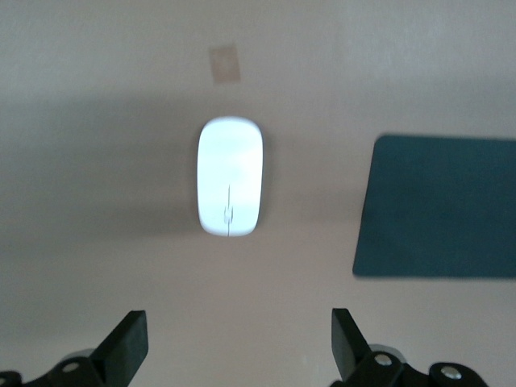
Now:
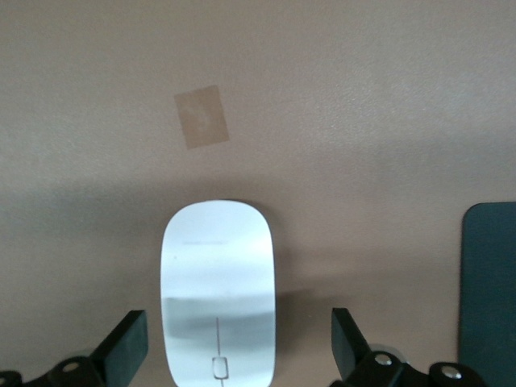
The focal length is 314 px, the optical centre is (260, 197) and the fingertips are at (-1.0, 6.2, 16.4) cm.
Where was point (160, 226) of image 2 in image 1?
[196, 131]
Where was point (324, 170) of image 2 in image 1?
[297, 105]
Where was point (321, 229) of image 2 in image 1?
[292, 142]
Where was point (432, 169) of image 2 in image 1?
[361, 110]
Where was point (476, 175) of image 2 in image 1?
[385, 116]
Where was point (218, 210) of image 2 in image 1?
[233, 125]
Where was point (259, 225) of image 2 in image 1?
[256, 136]
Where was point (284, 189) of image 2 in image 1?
[272, 115]
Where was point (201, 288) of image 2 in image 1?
[220, 169]
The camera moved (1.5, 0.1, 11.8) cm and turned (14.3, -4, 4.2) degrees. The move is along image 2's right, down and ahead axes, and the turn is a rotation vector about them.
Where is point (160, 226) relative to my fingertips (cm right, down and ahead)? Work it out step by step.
Same point in image 1: (196, 131)
Lens distortion: small
Without the rotation = (196, 131) rotated by (-14.3, 4, -4.2) degrees = (218, 214)
Shift in x = 218 - 160 = 58 px
Pixels from centre = 218 - 260 = -42 px
Depth = (focal length · move right - pixels from centre · move ahead) / shift = (314 · 1.5 - (-42) · 11.8) / 58 = (471 - (-495.6)) / 58 = 966.6 / 58 = 16.7 cm
Right of the camera = (x - centre x) · depth / focal length = (160 - 260) · 16.7 / 314 = -5.3 cm
Down from the camera = (y - centre y) · depth / focal length = (226 - 197) · 16.7 / 314 = 1.5 cm
From the fingertips = (right, down, depth) - fingertips = (-5.3, 1.5, 16.7) - (-1.0, 6.2, 16.4) = (-4.3, -4.7, 0.3) cm
Is that point where the fingertips would close? no
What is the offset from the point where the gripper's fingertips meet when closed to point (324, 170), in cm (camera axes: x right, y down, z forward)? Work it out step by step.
Same point in image 1: (297, 105)
Lens distortion: small
Without the rotation = (297, 105) rotated by (-14.3, 4, -4.2) degrees = (314, 182)
Shift in y = 182 - 170 = 12 px
Pixels from centre = 182 - 197 = -15 px
Depth = (focal length · move down - pixels from centre · move ahead) / shift = (314 · 0.1 - (-15) · 11.8) / 12 = (31.4 - (-177)) / 12 = 208.4 / 12 = 17.4 cm
Right of the camera = (x - centre x) · depth / focal length = (324 - 260) · 17.4 / 314 = 3.5 cm
Down from the camera = (y - centre y) · depth / focal length = (170 - 197) · 17.4 / 314 = -1.5 cm
From the fingertips = (right, down, depth) - fingertips = (3.5, -1.5, 17.4) - (-1.0, 6.2, 16.4) = (4.5, -7.7, 1.0) cm
Is that point where the fingertips would close? no
